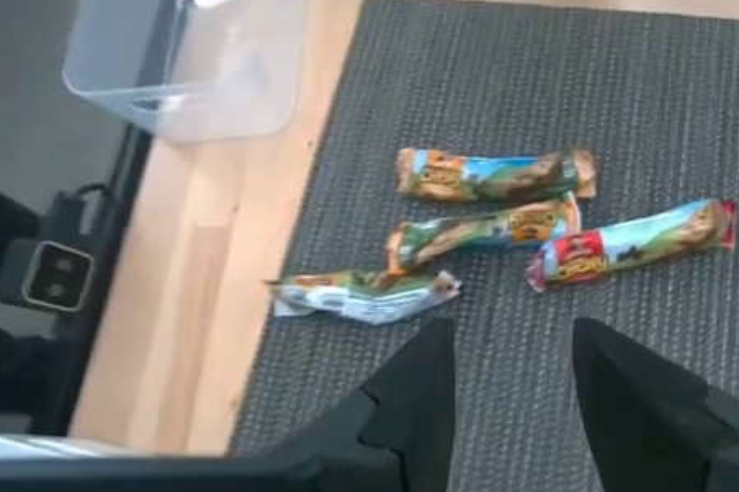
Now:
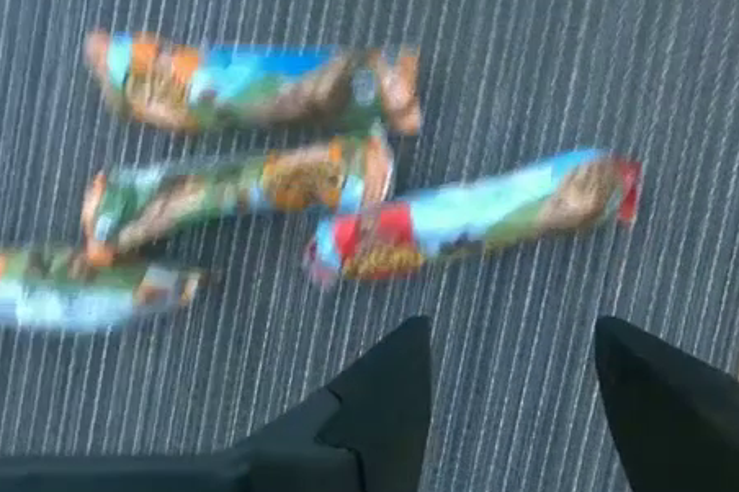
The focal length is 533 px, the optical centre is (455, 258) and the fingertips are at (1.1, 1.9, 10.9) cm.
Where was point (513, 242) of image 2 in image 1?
[661, 254]
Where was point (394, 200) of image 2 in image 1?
[585, 231]
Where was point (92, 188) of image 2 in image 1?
[396, 232]
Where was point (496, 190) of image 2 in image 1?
[648, 222]
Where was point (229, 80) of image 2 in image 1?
[485, 169]
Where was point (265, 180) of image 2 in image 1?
[510, 221]
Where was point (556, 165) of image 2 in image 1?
[682, 208]
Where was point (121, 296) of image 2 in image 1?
[414, 291]
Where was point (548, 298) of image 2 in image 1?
[683, 295]
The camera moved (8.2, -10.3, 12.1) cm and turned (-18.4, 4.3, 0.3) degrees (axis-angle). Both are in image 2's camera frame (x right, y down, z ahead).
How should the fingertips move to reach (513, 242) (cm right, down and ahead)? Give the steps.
Same point in image 1: (661, 254)
Lens distortion: small
Without the rotation = (661, 254) rotated by (18.4, -4.3, -0.3) degrees = (626, 78)
Disparity in y = 78 − 242 = -164 px
Pixels from centre = 78 − 258 = -180 px
Depth = (focal length × move down − pixels from centre × move ahead) ÷ disparity = (533 × (-10.3) − (-180) × 12.1) ÷ (-164) = (-5489.9 − (-2178)) ÷ (-164) = -3311.9 ÷ (-164) = 20.2 cm
Right of the camera = (x − centre x) × depth ÷ focal length = (513 − 455) × 20.2 ÷ 533 = 2.2 cm
Down from the camera = (y − centre y) × depth ÷ focal length = (242 − 258) × 20.2 ÷ 533 = -0.6 cm
From the fingertips = (right, down, depth) − fingertips = (2.2, -0.6, 20.2) − (1.1, 1.9, 10.9) = (1.1, -2.5, 9.3) cm
Would the fingertips close on that exact spot? no
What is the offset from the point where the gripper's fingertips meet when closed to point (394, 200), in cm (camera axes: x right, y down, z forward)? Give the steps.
Same point in image 1: (585, 231)
Lens distortion: small
Without the rotation = (585, 231) rotated by (18.4, -4.3, -0.3) degrees = (550, 51)
Disparity in x = 550 − 394 = 156 px
Pixels from centre = 550 − 455 = 95 px
Depth = (focal length × move right − pixels from centre × move ahead) ÷ disparity = (533 × 8.2 − 95 × 12.1) ÷ 156 = (4370.6 − 1149.5) ÷ 156 = 3221.1 ÷ 156 = 20.6 cm
Right of the camera = (x − centre x) × depth ÷ focal length = (394 − 455) × 20.6 ÷ 533 = -2.4 cm
Down from the camera = (y − centre y) × depth ÷ focal length = (200 − 258) × 20.6 ÷ 533 = -2.2 cm
From the fingertips = (right, down, depth) − fingertips = (-2.4, -2.2, 20.6) − (1.1, 1.9, 10.9) = (-3.5, -4.1, 9.7) cm
Would the fingertips close on that exact spot? no
